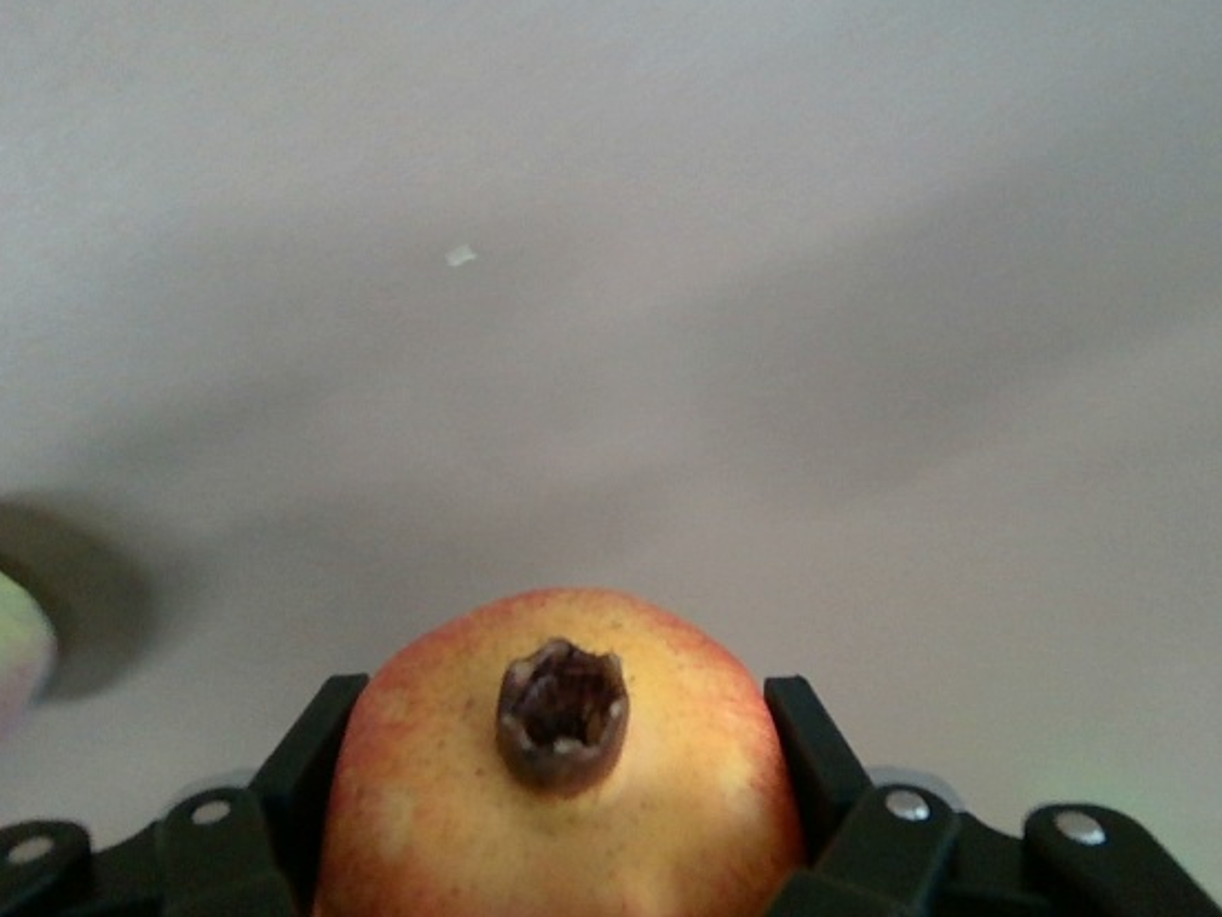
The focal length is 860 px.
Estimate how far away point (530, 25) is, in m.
0.247
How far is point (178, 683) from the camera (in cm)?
30.2
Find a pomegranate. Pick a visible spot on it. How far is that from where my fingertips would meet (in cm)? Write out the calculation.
Where the fingertips would meet: pixel (571, 701), depth ≈ 16.4 cm
Pomegranate: pixel (556, 785), depth ≈ 10.7 cm
Forward = object depth − fingertip depth = 10.7 − 16.4 = -5.7 cm
Right of the fingertips ≈ 0.2 cm
Down from the fingertips ≈ -1.0 cm
Straight-line distance = √(forward² + right² + down²) = √((-5.7)² + 0.2² + (-1.0)²) = 5.8 cm
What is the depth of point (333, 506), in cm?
28.8
